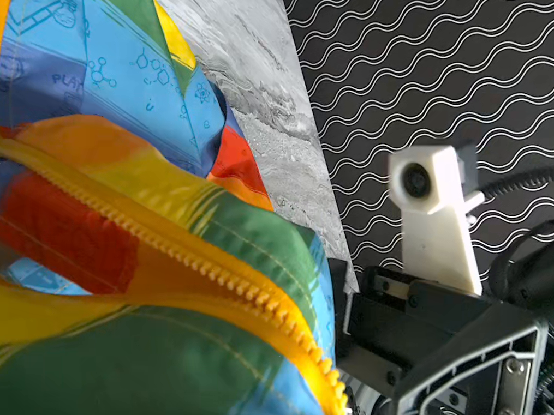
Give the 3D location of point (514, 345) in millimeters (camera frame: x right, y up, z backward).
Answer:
(100, -54, -138)

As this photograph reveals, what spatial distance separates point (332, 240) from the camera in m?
0.630

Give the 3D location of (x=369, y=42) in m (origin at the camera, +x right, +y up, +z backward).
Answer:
(0.174, 0.281, -0.667)

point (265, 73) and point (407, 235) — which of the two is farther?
point (265, 73)

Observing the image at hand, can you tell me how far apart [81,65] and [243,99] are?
281 mm

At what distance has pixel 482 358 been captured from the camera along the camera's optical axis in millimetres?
134

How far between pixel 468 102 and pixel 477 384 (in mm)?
550

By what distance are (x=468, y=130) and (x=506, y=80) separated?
0.288ft

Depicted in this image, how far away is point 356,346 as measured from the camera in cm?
20.3

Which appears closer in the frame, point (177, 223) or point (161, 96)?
point (177, 223)

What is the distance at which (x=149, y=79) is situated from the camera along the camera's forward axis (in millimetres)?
266

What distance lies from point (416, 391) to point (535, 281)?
5.34 inches

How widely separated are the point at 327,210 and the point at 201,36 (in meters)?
0.318

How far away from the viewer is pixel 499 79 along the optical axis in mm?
549

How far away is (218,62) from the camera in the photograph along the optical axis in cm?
47.4

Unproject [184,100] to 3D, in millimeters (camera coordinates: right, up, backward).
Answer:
(-67, 76, -299)

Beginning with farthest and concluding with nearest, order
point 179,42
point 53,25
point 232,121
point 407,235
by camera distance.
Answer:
1. point 232,121
2. point 179,42
3. point 53,25
4. point 407,235

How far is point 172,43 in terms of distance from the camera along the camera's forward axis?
1.087 ft

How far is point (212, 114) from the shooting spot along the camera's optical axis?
33.8 centimetres

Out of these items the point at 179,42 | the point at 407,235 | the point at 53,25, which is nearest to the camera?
the point at 407,235

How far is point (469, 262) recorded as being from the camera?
0.567ft

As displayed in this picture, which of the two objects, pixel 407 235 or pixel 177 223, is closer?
pixel 177 223

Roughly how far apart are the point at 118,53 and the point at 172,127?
0.170ft
